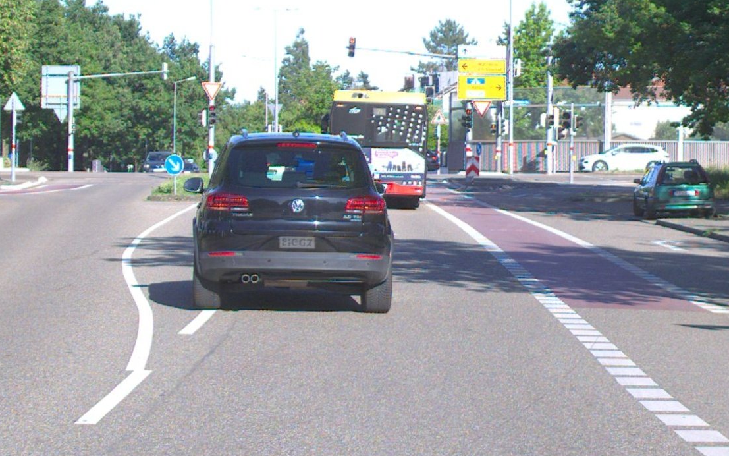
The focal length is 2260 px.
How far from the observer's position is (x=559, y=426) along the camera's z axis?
1285cm

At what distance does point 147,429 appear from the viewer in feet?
40.7

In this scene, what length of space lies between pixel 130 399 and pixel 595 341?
577 cm

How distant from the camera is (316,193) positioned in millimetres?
19792

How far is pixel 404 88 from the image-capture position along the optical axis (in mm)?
57855

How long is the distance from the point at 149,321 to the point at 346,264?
1777 millimetres

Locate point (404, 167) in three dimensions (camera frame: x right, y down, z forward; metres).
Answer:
(1.03, -1.54, 57.84)

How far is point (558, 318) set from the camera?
21.1 metres

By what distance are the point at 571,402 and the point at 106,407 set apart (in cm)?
286

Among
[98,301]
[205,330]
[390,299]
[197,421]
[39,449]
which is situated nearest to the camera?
[39,449]

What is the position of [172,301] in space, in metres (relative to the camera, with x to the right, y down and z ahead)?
(-1.88, 0.71, 22.24)

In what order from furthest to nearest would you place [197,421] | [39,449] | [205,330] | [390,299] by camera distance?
[390,299]
[205,330]
[197,421]
[39,449]

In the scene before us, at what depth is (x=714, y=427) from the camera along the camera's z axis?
510 inches

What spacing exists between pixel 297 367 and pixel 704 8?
147 feet

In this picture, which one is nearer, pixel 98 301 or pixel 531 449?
pixel 531 449

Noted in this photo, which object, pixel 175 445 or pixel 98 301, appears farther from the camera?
pixel 98 301

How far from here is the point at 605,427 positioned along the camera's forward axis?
12925 millimetres

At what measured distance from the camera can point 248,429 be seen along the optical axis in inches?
490

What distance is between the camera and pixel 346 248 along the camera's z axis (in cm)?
2006

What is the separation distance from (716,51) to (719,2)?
22.2ft

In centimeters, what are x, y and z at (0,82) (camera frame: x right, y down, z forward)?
(-1080, -430, 6730)

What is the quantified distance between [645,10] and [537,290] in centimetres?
3827

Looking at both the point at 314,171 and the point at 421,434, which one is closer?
the point at 421,434
